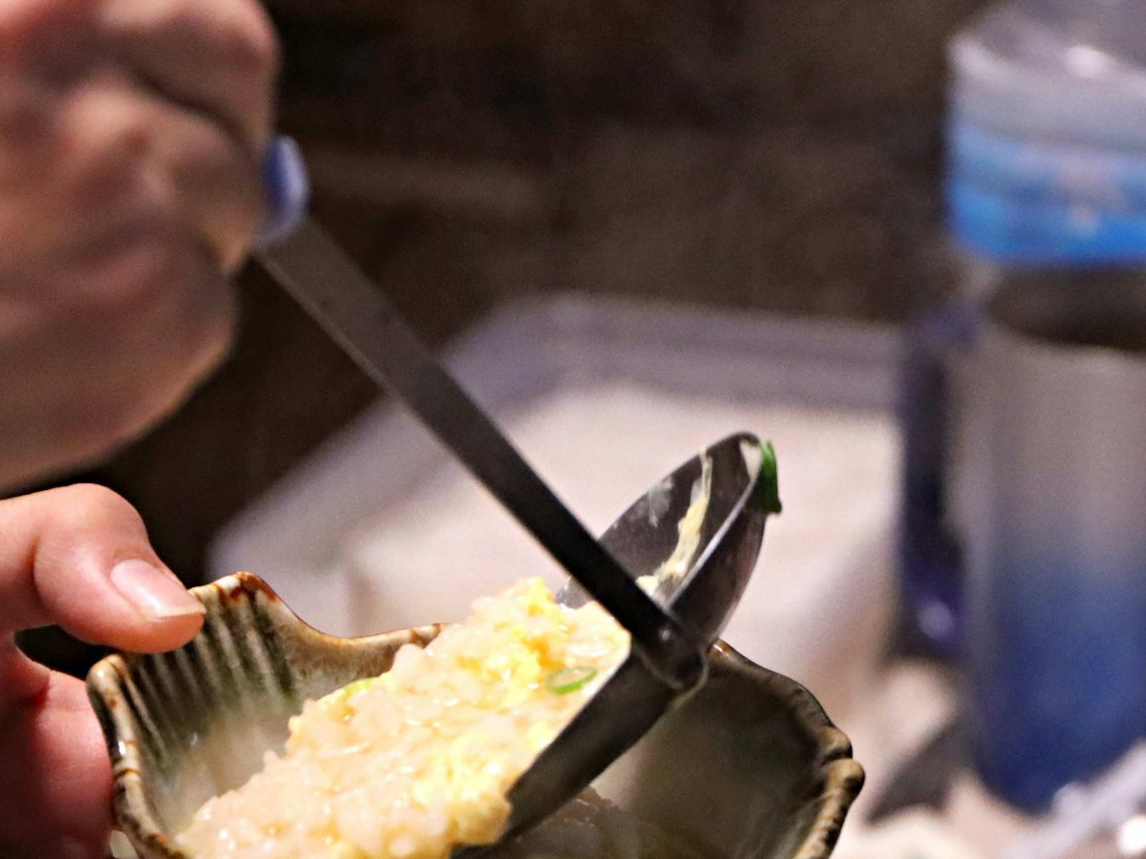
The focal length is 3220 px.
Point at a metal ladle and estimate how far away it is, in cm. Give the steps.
Location: (545, 515)
Edges: (267, 151), (695, 689)
Size in pixels = √((695 − 267)² + (689 − 151)²) = 687 px
True size ≈ 12.2 cm
Distance = focal length × true size / size in pixels = 3220 × 12.2 / 687 = 57.2 cm
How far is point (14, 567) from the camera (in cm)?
67.4
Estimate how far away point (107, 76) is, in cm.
52.2
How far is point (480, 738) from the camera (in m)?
0.590
